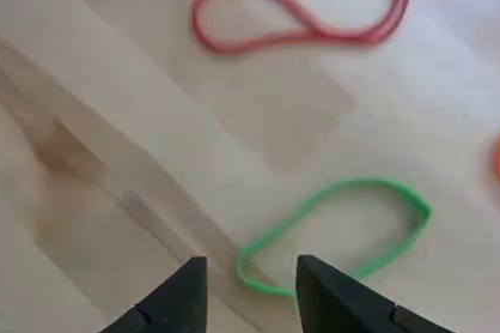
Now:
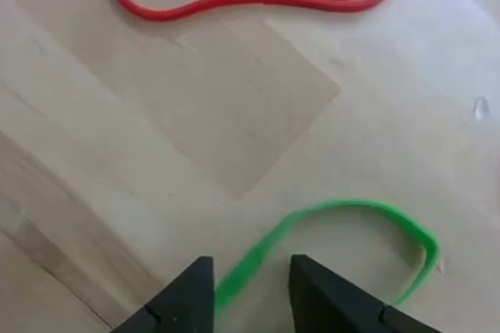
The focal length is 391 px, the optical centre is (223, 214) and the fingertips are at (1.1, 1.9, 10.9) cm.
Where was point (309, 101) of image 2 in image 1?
[335, 108]
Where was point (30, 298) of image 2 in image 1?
[130, 248]
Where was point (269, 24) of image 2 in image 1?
[305, 54]
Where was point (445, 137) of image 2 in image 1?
[436, 134]
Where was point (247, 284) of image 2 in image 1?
[283, 237]
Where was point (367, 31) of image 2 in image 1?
[379, 59]
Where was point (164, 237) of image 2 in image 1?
[229, 203]
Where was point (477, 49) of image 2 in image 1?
[460, 73]
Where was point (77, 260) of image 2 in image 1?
[165, 220]
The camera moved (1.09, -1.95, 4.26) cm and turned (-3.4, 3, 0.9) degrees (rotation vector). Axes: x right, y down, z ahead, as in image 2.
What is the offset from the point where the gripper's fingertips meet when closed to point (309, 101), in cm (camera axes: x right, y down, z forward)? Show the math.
In image 1: (335, 108)
Lens distortion: small
Corrected for the turn = (335, 108) rotated by (3.4, -3, -0.9) degrees = (313, 83)
Parallax in y = 83 - 101 = -18 px
Pixels from centre = 83 - 214 = -131 px
Depth = (focal length · move down - pixels from centre · move ahead) / parallax = (391 · (-1.95) - (-131) · 4.26) / (-18) = (-762.45 - (-558.06)) / (-18) = -204.39 / (-18) = 11.4 cm
Right of the camera = (x - centre x) · depth / focal length = (309 - 223) · 11.4 / 391 = 2.5 cm
Down from the camera = (y - centre y) · depth / focal length = (101 - 214) · 11.4 / 391 = -3.3 cm
Offset = (right, down, depth) - fingertips = (2.5, -3.3, 11.4) - (1.1, 1.9, 10.9) = (1.4, -5.2, 0.5) cm
Between the fingers? no
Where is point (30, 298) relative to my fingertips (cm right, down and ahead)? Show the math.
In image 1: (130, 248)
Lens distortion: small
Corrected for the turn = (130, 248) rotated by (3.4, -3, -0.9) degrees = (109, 227)
Parallax in x = 109 - 30 = 79 px
Pixels from centre = 109 - 223 = -114 px
Depth = (focal length · move right - pixels from centre · move ahead) / parallax = (391 · 1.09 - (-114) · 4.26) / 79 = (426.19 - (-485.64)) / 79 = 911.83 / 79 = 11.5 cm
Right of the camera = (x - centre x) · depth / focal length = (30 - 223) · 11.5 / 391 = -5.7 cm
Down from the camera = (y - centre y) · depth / focal length = (298 - 214) · 11.5 / 391 = 2.5 cm
Offset = (right, down, depth) - fingertips = (-5.7, 2.5, 11.5) - (1.1, 1.9, 10.9) = (-6.8, 0.6, 0.6) cm
Between the fingers? no
